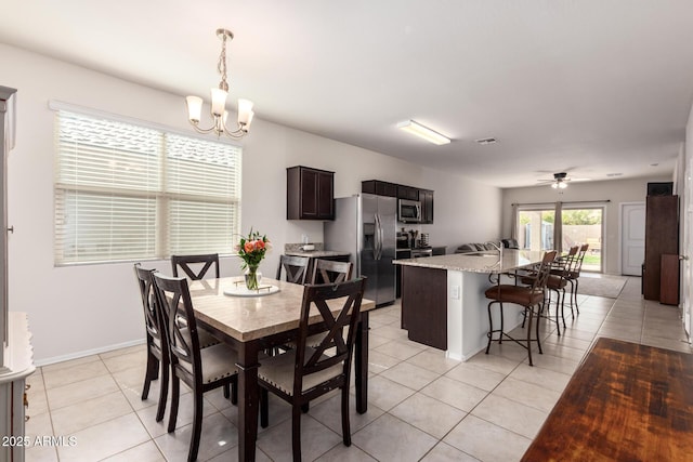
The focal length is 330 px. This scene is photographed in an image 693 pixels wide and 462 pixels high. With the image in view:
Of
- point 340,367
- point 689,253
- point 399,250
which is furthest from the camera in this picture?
point 399,250

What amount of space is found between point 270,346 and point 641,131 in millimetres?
5907

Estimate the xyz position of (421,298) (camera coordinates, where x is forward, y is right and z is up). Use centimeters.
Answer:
(353, 81, -72)

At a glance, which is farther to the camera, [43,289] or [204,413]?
[43,289]

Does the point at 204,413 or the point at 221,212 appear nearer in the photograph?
the point at 204,413

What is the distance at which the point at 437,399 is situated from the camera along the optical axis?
95.0 inches

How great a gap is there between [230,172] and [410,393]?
3.34 m

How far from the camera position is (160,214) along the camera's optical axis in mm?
3666

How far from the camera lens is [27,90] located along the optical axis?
2.84m

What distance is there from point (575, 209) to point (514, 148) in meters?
5.80

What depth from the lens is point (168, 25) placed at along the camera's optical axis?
7.98ft

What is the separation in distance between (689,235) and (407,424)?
167 inches

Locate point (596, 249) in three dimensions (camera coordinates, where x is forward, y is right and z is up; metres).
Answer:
(9.68, 7.37, -0.54)

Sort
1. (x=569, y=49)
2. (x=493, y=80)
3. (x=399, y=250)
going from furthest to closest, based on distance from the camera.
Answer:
(x=399, y=250) > (x=493, y=80) > (x=569, y=49)

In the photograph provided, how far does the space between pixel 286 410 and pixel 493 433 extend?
4.41ft

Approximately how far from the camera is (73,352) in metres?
3.08

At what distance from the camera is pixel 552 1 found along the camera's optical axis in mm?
2107

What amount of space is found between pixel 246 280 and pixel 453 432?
1.78 metres

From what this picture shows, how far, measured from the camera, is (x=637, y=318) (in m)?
4.64

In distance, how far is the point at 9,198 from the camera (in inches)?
109

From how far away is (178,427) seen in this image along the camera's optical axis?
205cm

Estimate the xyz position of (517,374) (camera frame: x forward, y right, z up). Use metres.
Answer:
(2.82, 1.47, -1.24)

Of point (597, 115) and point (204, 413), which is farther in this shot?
point (597, 115)
